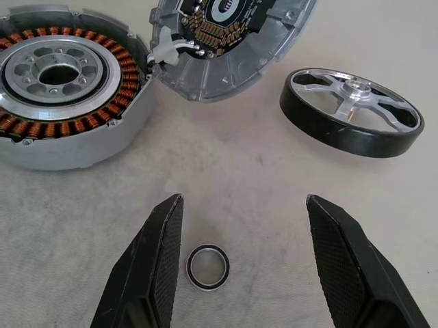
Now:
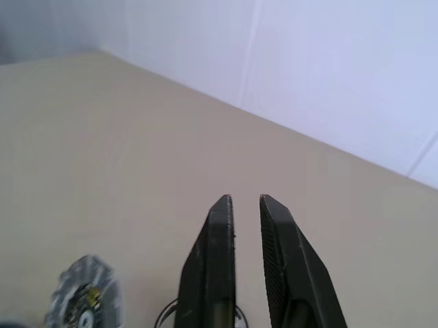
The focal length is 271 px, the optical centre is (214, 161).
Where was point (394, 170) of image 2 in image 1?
out of view
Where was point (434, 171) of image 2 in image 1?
out of view
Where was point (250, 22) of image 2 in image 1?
out of view
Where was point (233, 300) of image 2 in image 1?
on the gripper
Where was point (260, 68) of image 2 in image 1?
out of view
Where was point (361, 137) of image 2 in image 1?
out of view
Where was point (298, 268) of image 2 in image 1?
on the gripper
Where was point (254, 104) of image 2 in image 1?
out of view
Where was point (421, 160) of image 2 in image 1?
out of view
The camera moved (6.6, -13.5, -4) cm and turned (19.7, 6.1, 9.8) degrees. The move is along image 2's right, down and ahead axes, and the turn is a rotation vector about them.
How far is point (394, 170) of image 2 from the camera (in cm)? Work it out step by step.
In image 1: out of view, so can't triangulate
Depth by eye ≈ 54.7 cm
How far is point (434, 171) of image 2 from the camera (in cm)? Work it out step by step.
In image 1: out of view, so can't triangulate
Depth by eye ≈ 51.0 cm
